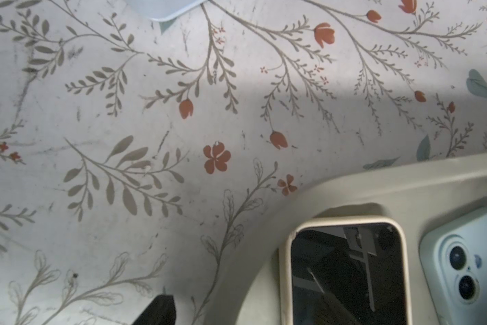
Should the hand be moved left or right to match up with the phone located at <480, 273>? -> right
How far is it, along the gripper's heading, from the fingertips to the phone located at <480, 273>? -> 40 millimetres
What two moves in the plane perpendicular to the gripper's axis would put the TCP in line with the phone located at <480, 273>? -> right 150 millimetres; down 28 millimetres
